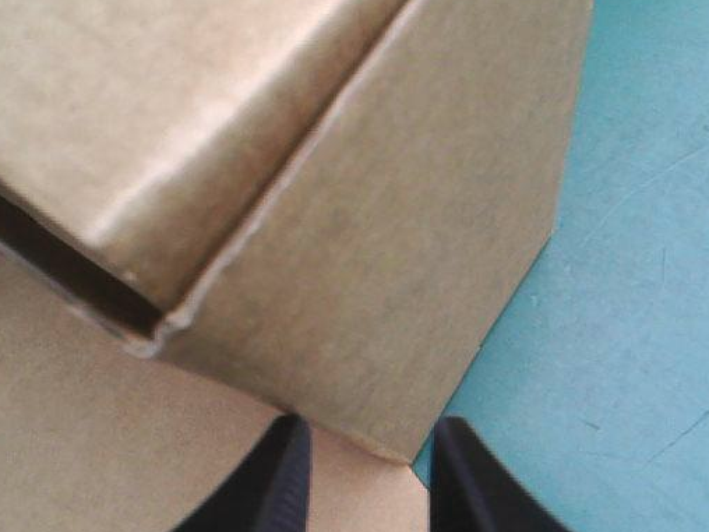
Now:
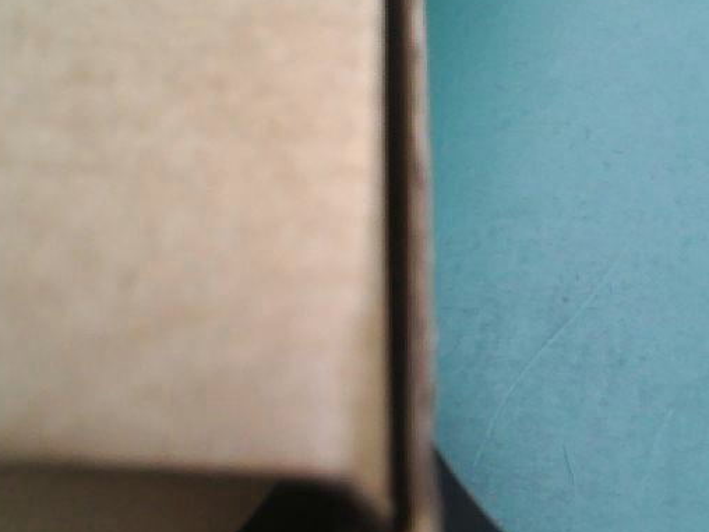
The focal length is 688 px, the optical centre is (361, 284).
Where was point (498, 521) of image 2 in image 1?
[588, 293]
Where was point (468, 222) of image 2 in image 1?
[636, 42]
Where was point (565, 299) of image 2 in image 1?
[707, 128]
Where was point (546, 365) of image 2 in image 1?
[670, 180]
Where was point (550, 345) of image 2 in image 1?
[679, 164]
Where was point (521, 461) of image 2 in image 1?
[622, 252]
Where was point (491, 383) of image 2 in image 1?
[616, 184]
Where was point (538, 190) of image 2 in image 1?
out of view
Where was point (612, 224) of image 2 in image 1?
out of view
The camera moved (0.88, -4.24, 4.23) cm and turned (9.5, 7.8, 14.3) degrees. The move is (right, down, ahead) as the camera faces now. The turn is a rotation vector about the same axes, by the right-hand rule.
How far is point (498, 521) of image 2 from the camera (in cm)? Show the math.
Match in image 1: (588, 293)
Lens distortion: small
Without the rotation = (588, 293) rotated by (-9.5, -7.8, -14.3) degrees = (500, 361)
Parallax in y = 361 - 521 = -160 px
Pixels from centre = 361 - 284 = 77 px
Depth = (focal length × move down - pixels from centre × move ahead) / parallax = (688 × (-4.24) - 77 × 4.23) / (-160) = (-2917.12 - 325.71) / (-160) = -3242.83 / (-160) = 20.3 cm
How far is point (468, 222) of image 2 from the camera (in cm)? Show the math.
Match in image 1: (636, 42)
Lens distortion: small
Without the rotation = (636, 42) rotated by (-9.5, -7.8, -14.3) degrees = (475, 126)
Parallax in y = 126 - 222 = -96 px
Pixels from centre = 126 - 284 = -158 px
Depth = (focal length × move down - pixels from centre × move ahead) / parallax = (688 × (-4.24) - (-158) × 4.23) / (-96) = (-2917.12 - (-668.34)) / (-96) = -2248.78 / (-96) = 23.4 cm
